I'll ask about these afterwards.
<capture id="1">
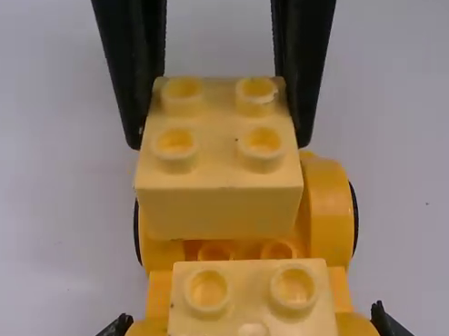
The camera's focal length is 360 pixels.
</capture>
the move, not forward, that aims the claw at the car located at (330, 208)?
Right 2.3 centimeters, then up 3.2 centimeters.
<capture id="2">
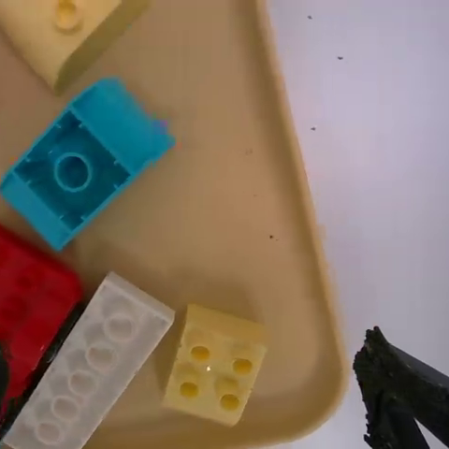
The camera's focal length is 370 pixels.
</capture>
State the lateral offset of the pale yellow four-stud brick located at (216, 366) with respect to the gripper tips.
Right 1.5 centimeters.
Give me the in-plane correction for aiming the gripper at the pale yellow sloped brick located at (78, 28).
Left 3.2 centimeters, then up 7.9 centimeters.
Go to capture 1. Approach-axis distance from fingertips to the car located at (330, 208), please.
1.3 centimeters.
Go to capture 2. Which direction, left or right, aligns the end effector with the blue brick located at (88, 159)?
Left.
